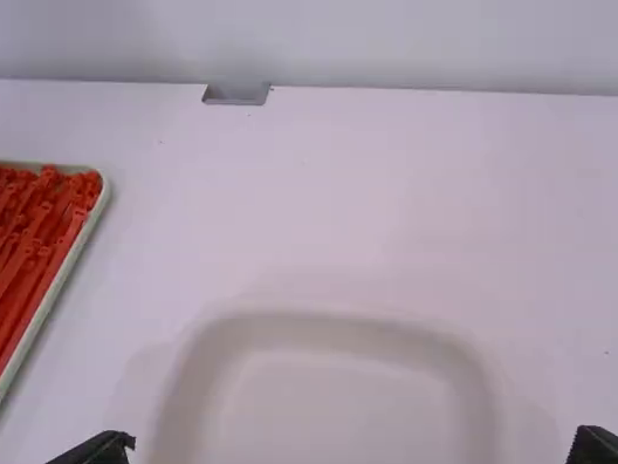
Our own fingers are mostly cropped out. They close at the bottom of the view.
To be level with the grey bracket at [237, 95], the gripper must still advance 42.8 cm.
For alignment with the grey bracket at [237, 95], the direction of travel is left.
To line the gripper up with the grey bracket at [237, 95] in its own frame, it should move 11.6 cm left and 4.5 cm up.
